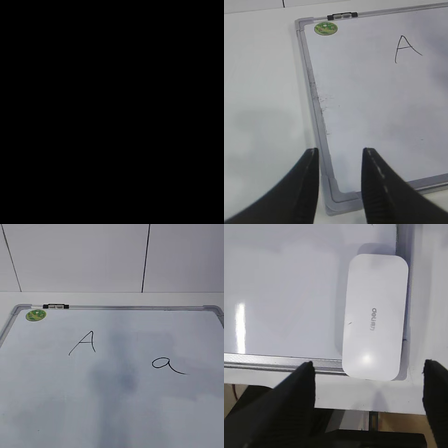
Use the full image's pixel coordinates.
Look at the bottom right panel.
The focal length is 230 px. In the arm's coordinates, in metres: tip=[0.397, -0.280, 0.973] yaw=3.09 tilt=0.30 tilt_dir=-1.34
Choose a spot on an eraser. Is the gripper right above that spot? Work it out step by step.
Eraser: at (374, 312)
Going straight down, the gripper lands at: (375, 336)
Gap right in the image ~ -0.001 m
Gap up in the image ~ 0.024 m
Image right, in the arm's axes = (cos(yaw), sin(yaw)) = (cos(3.09), sin(3.09)) = (-0.999, 0.052)
Image up, in the arm's axes = (-sin(yaw), cos(yaw)) = (-0.052, -0.999)
Move = gap right * image right + gap up * image up = -0.001 * (-0.999, 0.052) + 0.024 * (-0.052, -0.999) = (0.000, -0.024) m
Goal = tip + move = (0.397, -0.280) + (0.000, -0.024) = (0.397, -0.304) m
Length of the move = sqrt(0.000**2 + (-0.024)**2) = 0.024 m
Lined up (within 0.02 m)? 0.024 >= 0.02, so no
